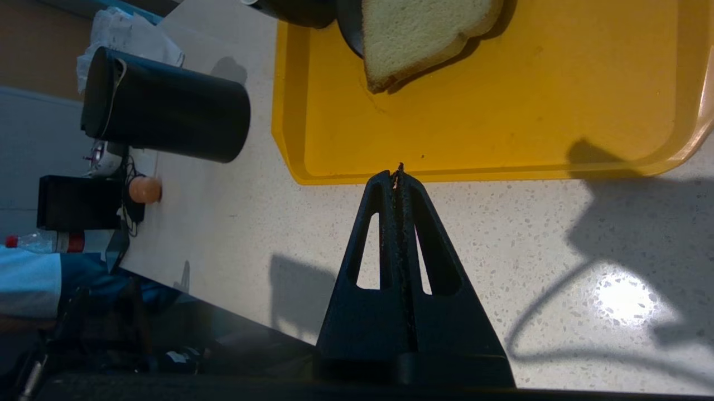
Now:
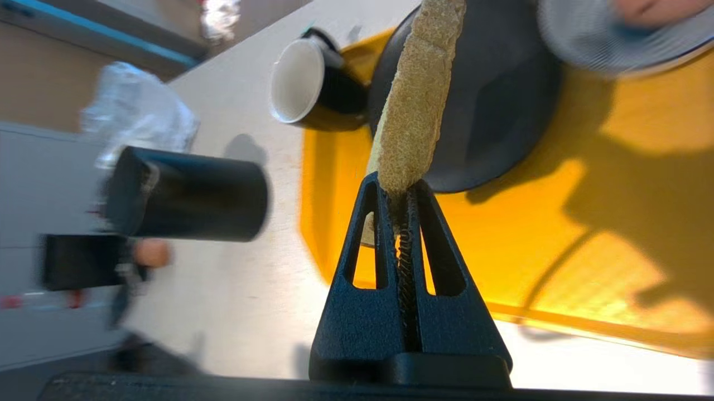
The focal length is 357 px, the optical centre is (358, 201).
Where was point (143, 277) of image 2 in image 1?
[137, 218]
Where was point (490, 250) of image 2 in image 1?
[453, 118]
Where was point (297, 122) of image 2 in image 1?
[262, 5]
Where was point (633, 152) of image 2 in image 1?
out of view
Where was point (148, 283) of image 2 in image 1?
[140, 223]
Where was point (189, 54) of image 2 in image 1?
hidden
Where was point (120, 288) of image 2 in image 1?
[115, 233]
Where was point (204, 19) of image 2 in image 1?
out of view
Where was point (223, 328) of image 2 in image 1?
[206, 252]
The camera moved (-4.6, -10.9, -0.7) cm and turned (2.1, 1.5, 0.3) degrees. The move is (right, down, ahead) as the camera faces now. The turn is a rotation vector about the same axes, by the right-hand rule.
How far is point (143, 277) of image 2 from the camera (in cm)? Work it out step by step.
Same point in image 1: (137, 218)
Lens distortion: small
Corrected for the turn = (137, 218) rotated by (-2.1, -1.5, -0.3) degrees = (123, 233)
Disparity in y = 233 − 277 = -44 px
Pixels from centre = 233 − 201 = 32 px
Depth = (focal length × move down − pixels from centre × move ahead) / disparity = (357 × (-10.9) − 32 × (-0.7)) / (-44) = (-3891.3 − (-22.4)) / (-44) = -3868.9 / (-44) = 87.9 cm
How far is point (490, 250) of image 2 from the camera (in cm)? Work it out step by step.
Same point in image 1: (453, 118)
Lens distortion: small
Corrected for the turn = (453, 118) rotated by (-2.1, -1.5, -0.3) degrees = (442, 132)
Disparity in y = 132 − 250 = -118 px
Pixels from centre = 132 − 201 = -69 px
Depth = (focal length × move down − pixels from centre × move ahead) / disparity = (357 × (-10.9) − (-69) × (-0.7)) / (-118) = (-3891.3 − 48.3) / (-118) = -3939.6 / (-118) = 33.4 cm
